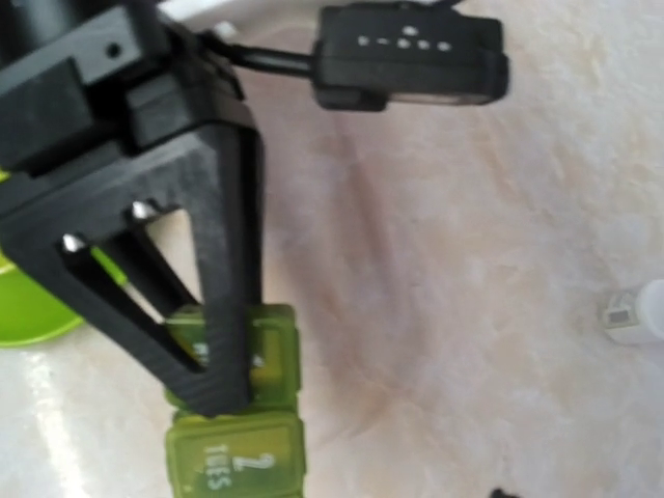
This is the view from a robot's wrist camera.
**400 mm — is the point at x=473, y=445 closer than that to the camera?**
Yes.

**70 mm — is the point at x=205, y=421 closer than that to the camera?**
No.

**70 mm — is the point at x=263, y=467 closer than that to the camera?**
No.

